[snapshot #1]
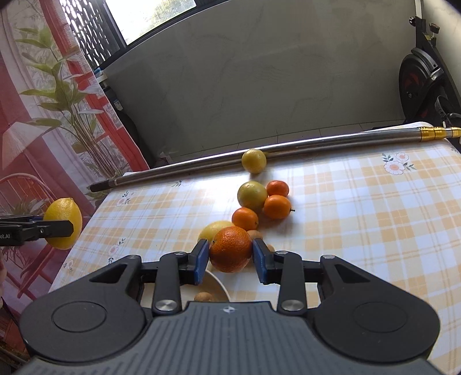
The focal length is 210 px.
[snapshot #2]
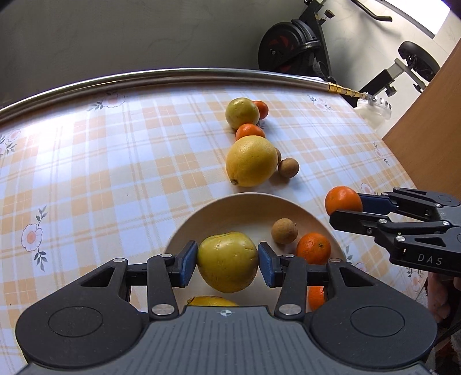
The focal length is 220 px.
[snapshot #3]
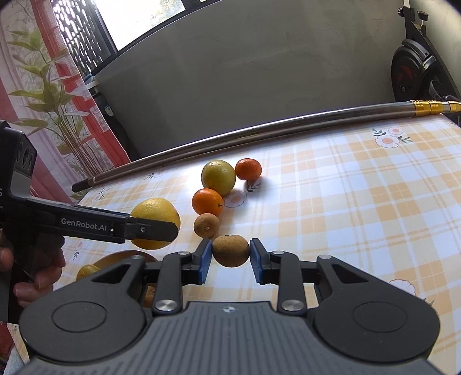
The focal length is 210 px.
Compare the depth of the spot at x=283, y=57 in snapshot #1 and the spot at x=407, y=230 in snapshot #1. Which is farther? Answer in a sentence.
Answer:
Comparing the spot at x=283, y=57 in snapshot #1 with the spot at x=407, y=230 in snapshot #1, the object at greater depth is the spot at x=283, y=57 in snapshot #1.
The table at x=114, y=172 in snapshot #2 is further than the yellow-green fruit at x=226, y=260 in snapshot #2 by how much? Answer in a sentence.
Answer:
With the yellow-green fruit at x=226, y=260 in snapshot #2 set to zero depth, the table at x=114, y=172 in snapshot #2 sits at 89 millimetres.
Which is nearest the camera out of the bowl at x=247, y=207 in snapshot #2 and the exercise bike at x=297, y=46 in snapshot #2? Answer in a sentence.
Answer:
In the depth comparison of the bowl at x=247, y=207 in snapshot #2 and the exercise bike at x=297, y=46 in snapshot #2, the closer one is the bowl.
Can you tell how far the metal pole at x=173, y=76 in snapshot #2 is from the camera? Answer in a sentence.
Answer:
The scene depth at the metal pole at x=173, y=76 in snapshot #2 is 322 millimetres.
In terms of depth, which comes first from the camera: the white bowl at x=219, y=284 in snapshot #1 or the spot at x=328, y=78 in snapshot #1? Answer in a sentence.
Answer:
Of the white bowl at x=219, y=284 in snapshot #1 and the spot at x=328, y=78 in snapshot #1, the shallower in depth is the white bowl at x=219, y=284 in snapshot #1.
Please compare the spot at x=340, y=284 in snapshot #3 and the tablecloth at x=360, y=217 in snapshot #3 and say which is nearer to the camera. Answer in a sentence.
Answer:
Between the spot at x=340, y=284 in snapshot #3 and the tablecloth at x=360, y=217 in snapshot #3, the one that comes first in depth is the spot at x=340, y=284 in snapshot #3.
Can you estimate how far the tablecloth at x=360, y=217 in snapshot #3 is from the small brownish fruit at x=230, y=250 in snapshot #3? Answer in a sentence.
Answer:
The small brownish fruit at x=230, y=250 in snapshot #3 and the tablecloth at x=360, y=217 in snapshot #3 sit about 139 millimetres from each other.
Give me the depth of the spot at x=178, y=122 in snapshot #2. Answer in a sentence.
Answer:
The range from the camera to the spot at x=178, y=122 in snapshot #2 is 287 millimetres.
